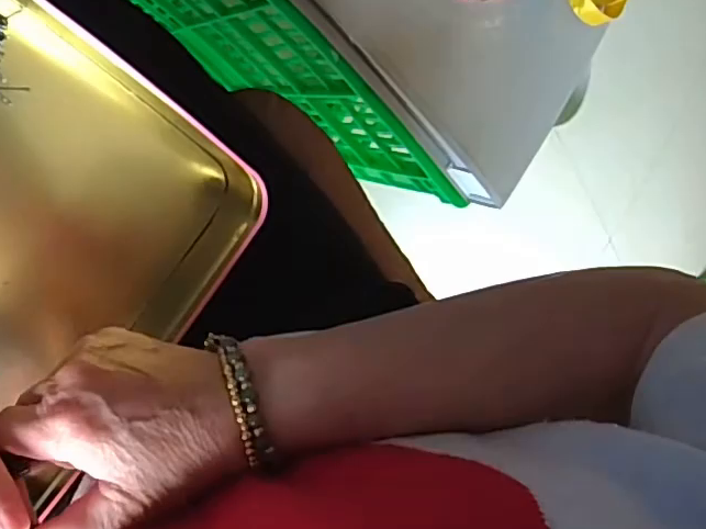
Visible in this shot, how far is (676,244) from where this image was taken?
1.597 meters

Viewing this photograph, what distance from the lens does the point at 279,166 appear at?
46.6cm

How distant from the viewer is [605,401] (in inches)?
10.06

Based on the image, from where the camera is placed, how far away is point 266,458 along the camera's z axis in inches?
10.28

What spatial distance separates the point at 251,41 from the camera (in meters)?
0.684
